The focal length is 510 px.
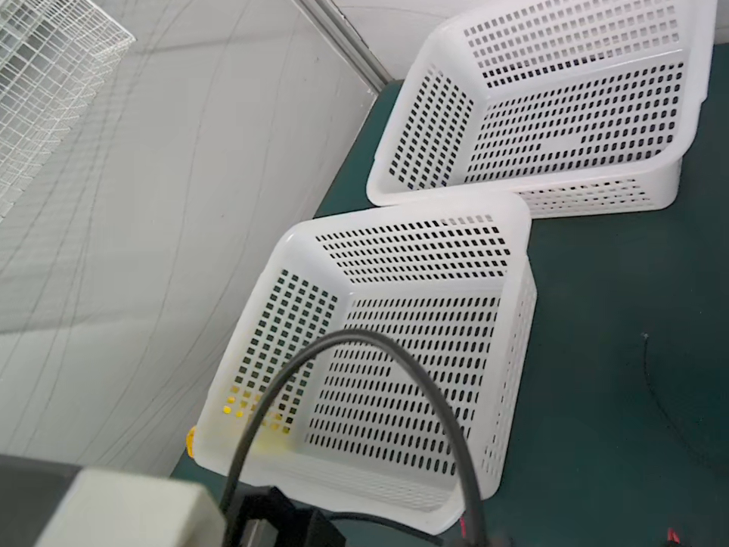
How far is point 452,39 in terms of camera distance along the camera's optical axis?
640mm

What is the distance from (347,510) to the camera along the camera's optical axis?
393 millimetres

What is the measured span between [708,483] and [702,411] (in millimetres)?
48

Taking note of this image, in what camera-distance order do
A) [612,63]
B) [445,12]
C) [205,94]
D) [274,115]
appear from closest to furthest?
1. [612,63]
2. [445,12]
3. [205,94]
4. [274,115]

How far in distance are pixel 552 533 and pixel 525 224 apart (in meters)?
0.231

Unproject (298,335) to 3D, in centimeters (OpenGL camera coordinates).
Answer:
(-7.0, -6.9, -63.9)

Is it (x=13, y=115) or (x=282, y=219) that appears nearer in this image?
(x=13, y=115)

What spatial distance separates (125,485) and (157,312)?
0.709 m

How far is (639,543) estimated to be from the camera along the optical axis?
33.1 centimetres

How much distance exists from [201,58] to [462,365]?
53.8 centimetres

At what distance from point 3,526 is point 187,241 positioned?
0.714 metres

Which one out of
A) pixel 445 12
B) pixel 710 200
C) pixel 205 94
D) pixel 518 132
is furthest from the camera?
pixel 205 94

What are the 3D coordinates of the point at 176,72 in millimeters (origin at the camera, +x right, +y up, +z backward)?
(-234, 248, -742)

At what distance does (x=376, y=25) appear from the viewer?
0.811 m

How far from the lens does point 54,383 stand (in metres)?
0.713

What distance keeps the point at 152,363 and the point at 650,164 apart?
2.222 feet

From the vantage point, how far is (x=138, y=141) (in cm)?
72.8

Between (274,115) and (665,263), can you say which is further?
(274,115)

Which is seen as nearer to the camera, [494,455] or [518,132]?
[494,455]

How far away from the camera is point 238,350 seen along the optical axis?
0.604 m

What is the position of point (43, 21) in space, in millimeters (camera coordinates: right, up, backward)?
(-325, 248, -625)

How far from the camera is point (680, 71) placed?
478mm

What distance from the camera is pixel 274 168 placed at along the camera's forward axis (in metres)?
0.839
